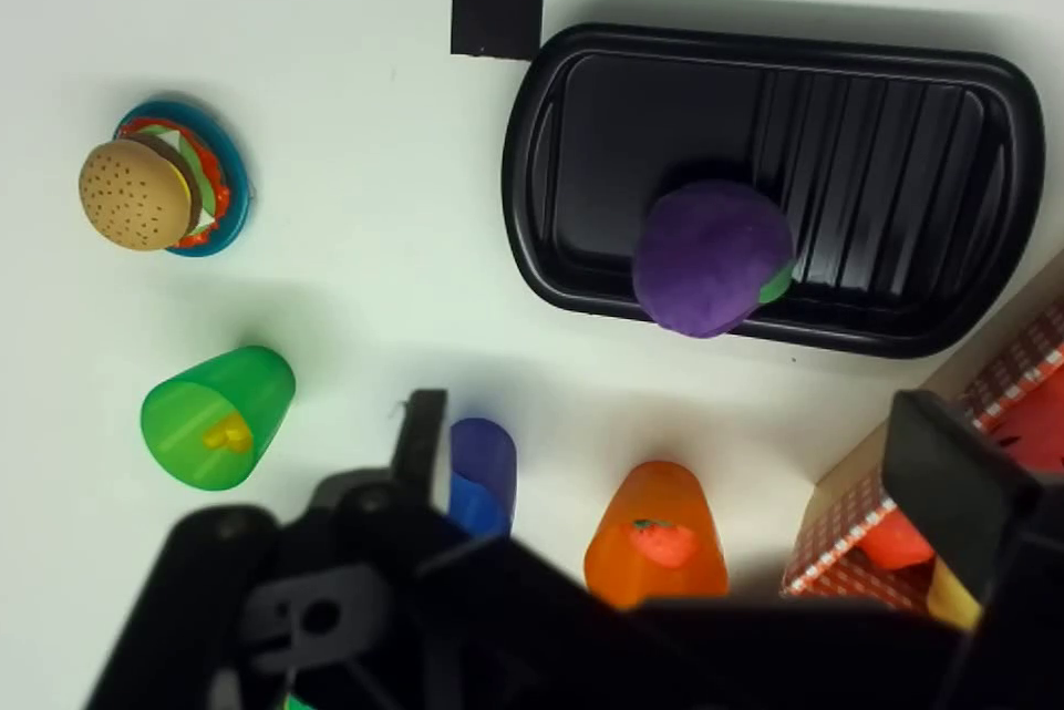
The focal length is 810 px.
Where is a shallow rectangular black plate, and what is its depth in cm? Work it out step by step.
Location: (659, 112)
Edges: (502, 171), (1037, 214)
Size in the image = sqrt((1037 - 502)^2 + (214 - 171)^2) = 537 px
Real size: about 26.0 cm
Distance = focal length * real size / size in the image = 810 * 26.0 / 537 = 39.2 cm
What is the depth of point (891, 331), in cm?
42.6
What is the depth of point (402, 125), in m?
0.472
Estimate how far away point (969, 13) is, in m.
0.385
